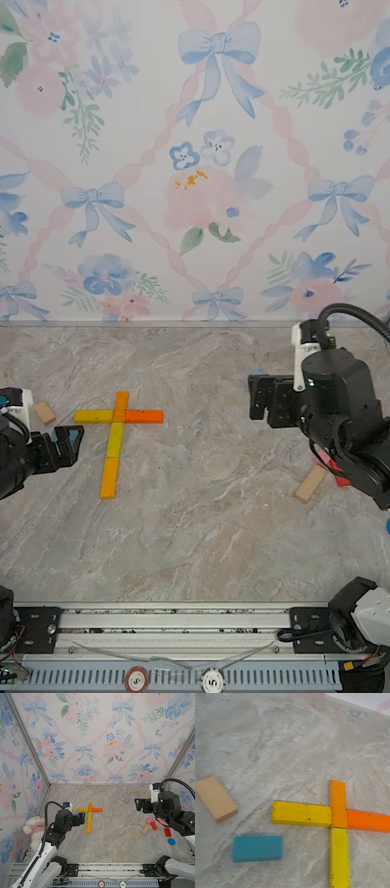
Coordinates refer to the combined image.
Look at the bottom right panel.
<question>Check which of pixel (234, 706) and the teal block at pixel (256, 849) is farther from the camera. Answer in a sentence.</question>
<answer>The farther one is pixel (234, 706).</answer>
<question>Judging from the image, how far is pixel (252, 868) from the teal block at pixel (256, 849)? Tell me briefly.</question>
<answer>About 2.5 centimeters, straight-line.</answer>
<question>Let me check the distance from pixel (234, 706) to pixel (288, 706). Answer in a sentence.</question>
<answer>It comes to 10.0 centimeters.</answer>
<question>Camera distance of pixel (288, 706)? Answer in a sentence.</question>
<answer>That's 45.4 centimeters.</answer>
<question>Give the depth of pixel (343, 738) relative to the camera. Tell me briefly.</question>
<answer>Close to 43.6 centimeters.</answer>
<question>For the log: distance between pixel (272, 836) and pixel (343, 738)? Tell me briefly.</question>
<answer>Roughly 26.3 centimeters.</answer>
